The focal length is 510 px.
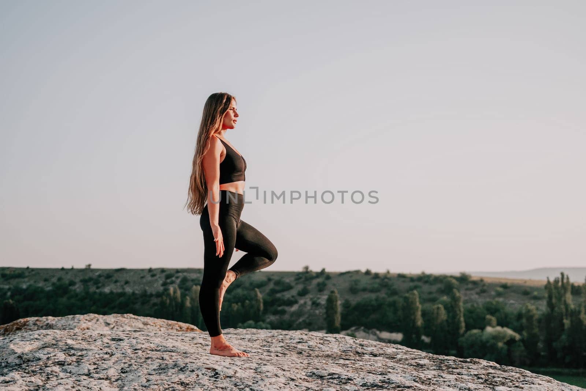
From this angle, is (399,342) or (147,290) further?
(147,290)

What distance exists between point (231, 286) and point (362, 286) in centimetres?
1845

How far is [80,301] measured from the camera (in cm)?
6769

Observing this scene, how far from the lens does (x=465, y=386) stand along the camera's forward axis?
204 inches

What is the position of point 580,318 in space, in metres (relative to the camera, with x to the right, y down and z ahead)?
(24.85, 10.68, 44.00)

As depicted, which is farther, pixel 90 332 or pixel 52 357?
pixel 90 332

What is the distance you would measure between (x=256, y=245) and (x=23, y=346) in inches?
110

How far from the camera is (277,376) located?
4941mm

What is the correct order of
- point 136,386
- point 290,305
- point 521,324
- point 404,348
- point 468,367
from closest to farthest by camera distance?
point 136,386
point 468,367
point 404,348
point 521,324
point 290,305

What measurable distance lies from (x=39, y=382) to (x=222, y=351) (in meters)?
1.88

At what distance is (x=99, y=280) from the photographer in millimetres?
78125

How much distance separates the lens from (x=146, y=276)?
79.4 metres

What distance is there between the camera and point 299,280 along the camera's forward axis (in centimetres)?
7538

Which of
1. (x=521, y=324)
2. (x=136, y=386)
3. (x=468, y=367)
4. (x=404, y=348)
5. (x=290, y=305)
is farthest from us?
(x=290, y=305)

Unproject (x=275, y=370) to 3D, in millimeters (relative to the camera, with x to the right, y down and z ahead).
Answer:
(-176, 1776, 5160)

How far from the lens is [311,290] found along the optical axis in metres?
70.6

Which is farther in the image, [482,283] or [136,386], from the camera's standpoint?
[482,283]

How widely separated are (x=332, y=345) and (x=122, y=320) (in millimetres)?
4414

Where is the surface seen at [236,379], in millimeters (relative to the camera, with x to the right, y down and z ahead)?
(-530, 1719, 4766)

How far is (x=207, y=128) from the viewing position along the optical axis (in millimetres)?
5910

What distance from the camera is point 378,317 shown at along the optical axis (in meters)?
56.2

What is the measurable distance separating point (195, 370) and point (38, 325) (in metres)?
5.24

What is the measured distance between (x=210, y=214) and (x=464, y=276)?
7325cm
